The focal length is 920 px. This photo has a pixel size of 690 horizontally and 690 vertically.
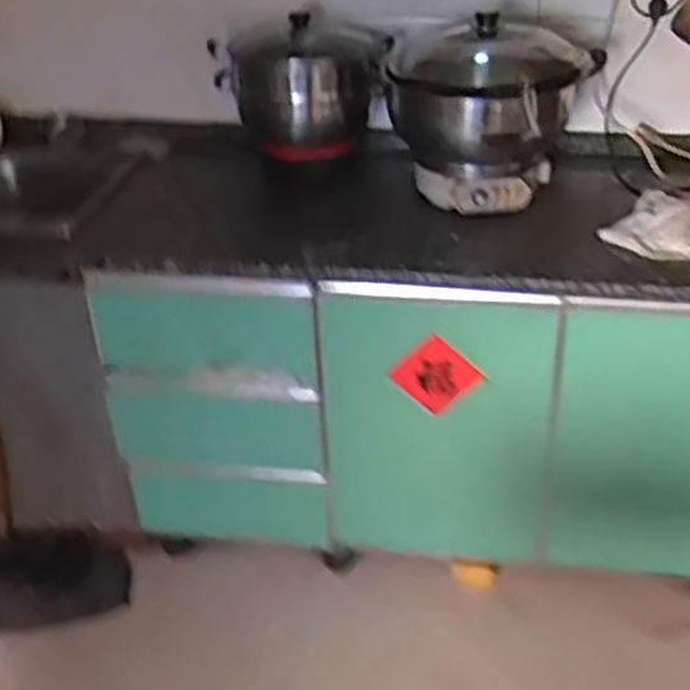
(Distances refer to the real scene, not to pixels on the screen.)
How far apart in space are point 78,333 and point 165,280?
286mm

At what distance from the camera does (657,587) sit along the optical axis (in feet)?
5.971

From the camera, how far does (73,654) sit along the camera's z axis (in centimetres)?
180.8

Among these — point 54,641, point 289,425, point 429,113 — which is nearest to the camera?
point 429,113

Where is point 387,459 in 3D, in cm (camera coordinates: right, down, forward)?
(7.9, 21.3, 171.3)

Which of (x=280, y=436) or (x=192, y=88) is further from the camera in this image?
(x=192, y=88)

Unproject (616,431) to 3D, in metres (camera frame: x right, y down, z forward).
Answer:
(0.500, 0.160, 1.697)

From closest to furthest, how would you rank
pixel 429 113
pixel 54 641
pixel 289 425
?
pixel 429 113 < pixel 289 425 < pixel 54 641

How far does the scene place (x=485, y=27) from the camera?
5.305ft

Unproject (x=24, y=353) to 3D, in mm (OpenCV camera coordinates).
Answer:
(-616, 17, 1767)

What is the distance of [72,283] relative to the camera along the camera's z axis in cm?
162.4

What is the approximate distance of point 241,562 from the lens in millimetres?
1900

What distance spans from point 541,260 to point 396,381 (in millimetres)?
327

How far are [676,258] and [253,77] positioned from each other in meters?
0.813

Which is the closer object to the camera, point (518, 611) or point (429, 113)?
point (429, 113)

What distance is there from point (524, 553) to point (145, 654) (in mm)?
770

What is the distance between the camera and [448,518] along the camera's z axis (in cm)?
180.6

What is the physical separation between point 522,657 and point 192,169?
1.199 meters

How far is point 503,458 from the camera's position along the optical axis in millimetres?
1724

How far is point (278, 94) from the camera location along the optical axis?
1.698 m

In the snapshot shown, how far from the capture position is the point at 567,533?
6.063ft

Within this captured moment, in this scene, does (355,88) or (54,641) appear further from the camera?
(54,641)

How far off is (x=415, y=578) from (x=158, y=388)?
640 mm
